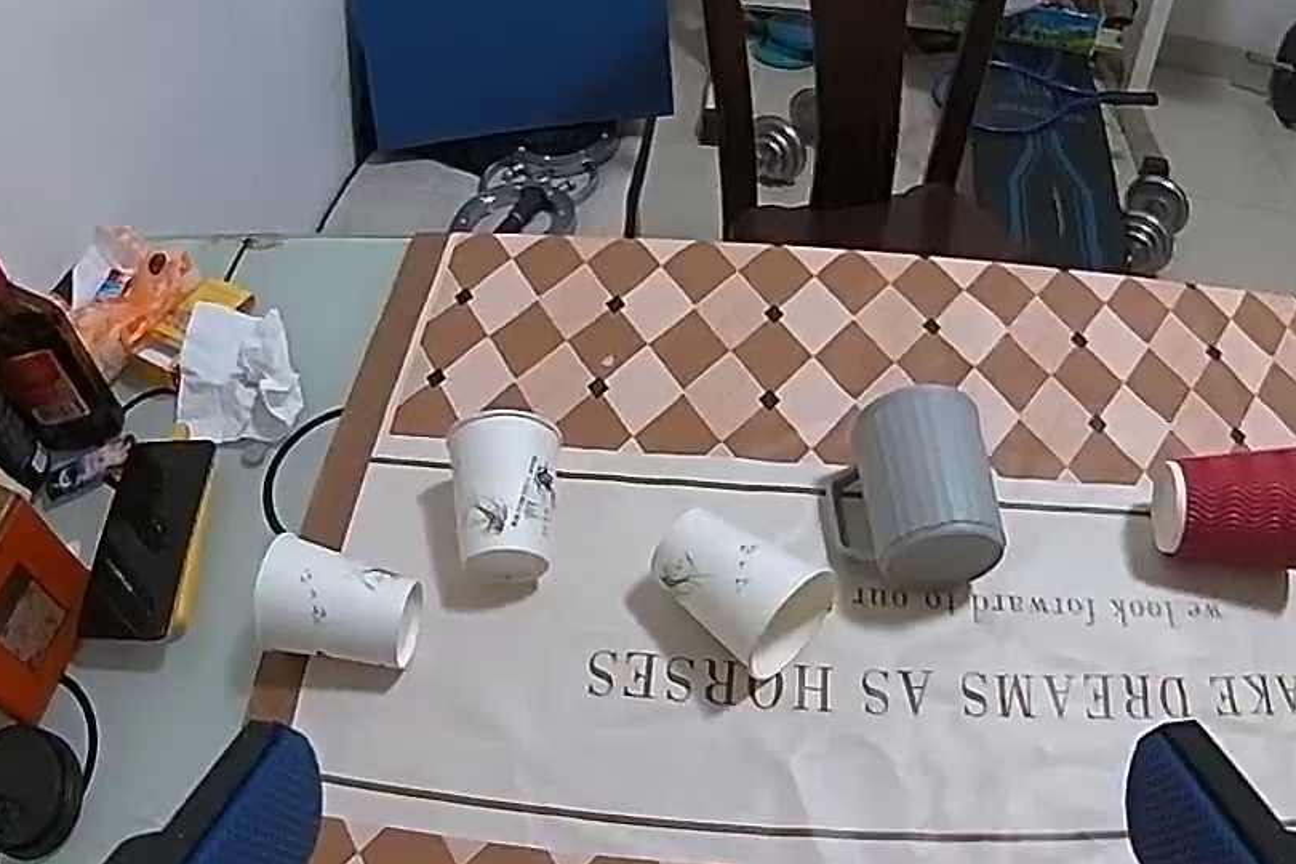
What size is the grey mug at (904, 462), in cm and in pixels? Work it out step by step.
Actual size ≈ 12.2 cm
Opposite edges: (889, 393), (932, 587)
Size in pixels = sqrt((932 - 889)^2 + (587 - 393)^2) = 199 px
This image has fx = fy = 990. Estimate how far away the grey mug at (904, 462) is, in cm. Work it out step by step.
Distance = focal length * actual size / size in pixels = 990 * 12.2 / 199 = 60.7 cm
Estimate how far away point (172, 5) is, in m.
0.81
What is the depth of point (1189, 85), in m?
2.38
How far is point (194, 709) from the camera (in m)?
0.55
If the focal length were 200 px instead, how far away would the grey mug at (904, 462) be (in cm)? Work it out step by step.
Distance = focal length * actual size / size in pixels = 200 * 12.2 / 199 = 12.3 cm
